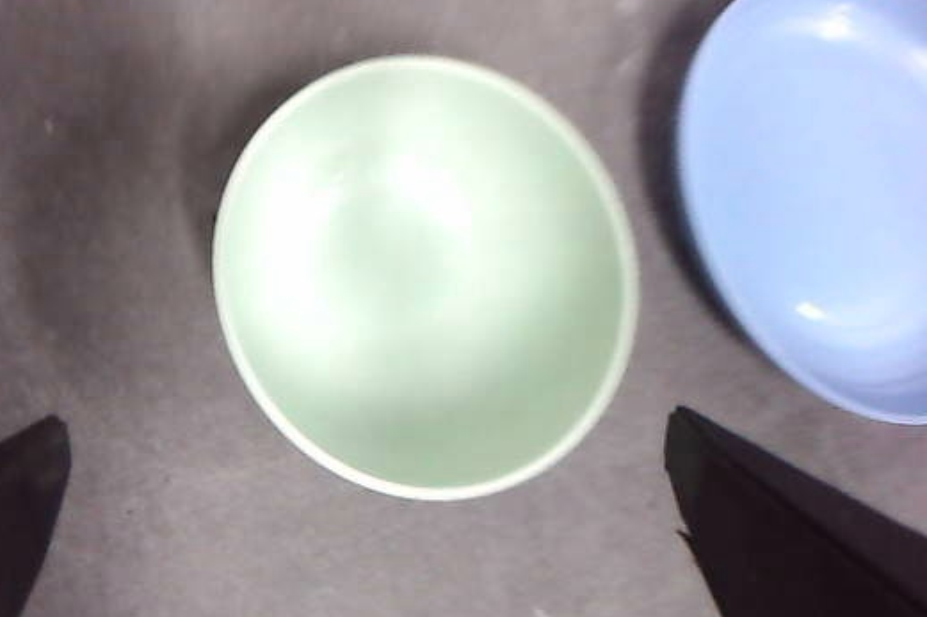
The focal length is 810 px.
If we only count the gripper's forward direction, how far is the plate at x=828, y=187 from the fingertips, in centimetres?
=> 23 cm
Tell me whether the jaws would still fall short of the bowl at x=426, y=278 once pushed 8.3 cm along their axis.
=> Yes
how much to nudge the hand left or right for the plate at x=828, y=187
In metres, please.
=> 0.20 m to the right
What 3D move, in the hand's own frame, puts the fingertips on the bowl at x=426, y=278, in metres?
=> 0.02 m to the right, 0.05 m down, 0.17 m forward
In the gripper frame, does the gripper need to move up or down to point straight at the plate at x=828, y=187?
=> Down
